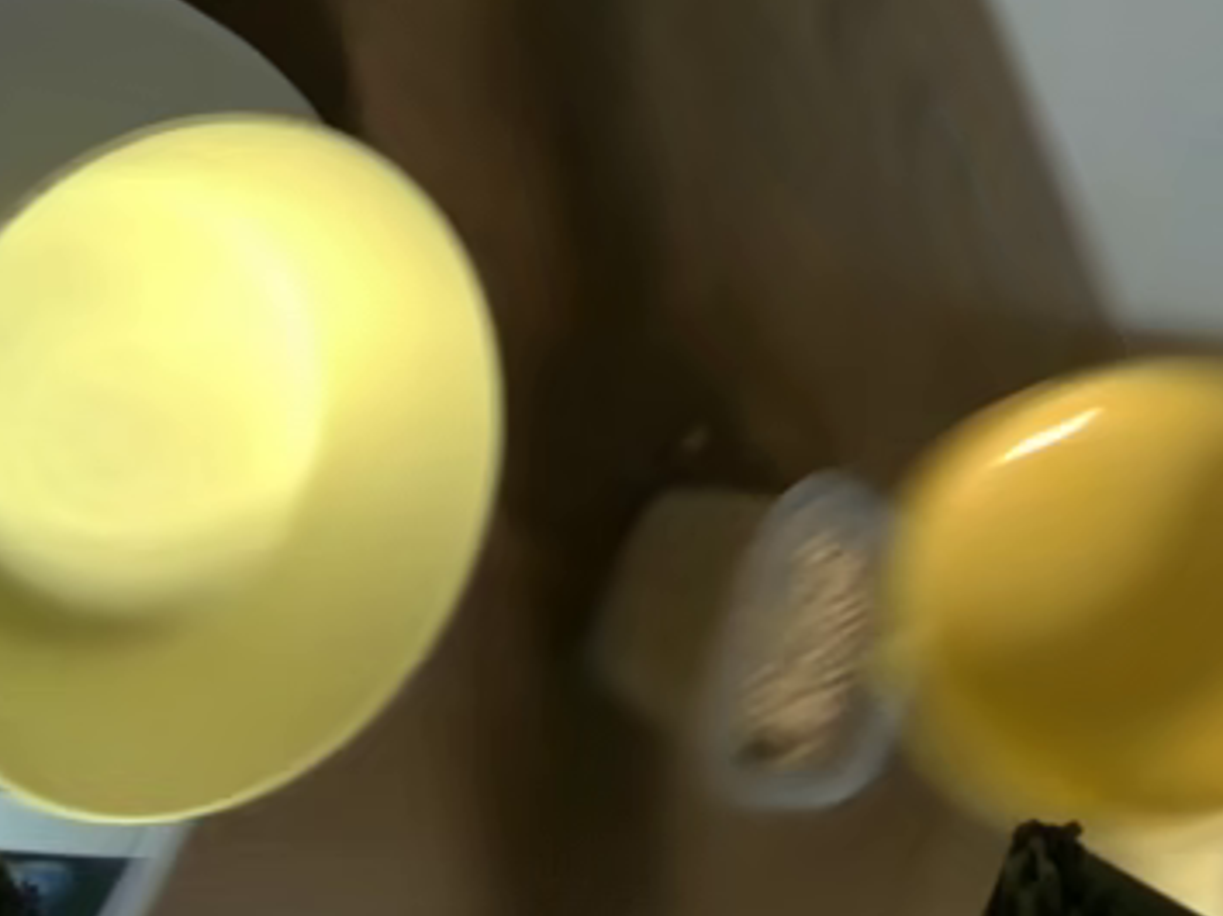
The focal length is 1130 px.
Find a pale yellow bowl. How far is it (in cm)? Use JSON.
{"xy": [198, 444], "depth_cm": 22.9}
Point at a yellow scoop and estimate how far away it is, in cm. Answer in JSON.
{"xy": [1172, 544], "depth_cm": 23.2}
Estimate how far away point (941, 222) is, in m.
0.583
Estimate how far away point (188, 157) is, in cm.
17.7
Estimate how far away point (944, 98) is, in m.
0.550
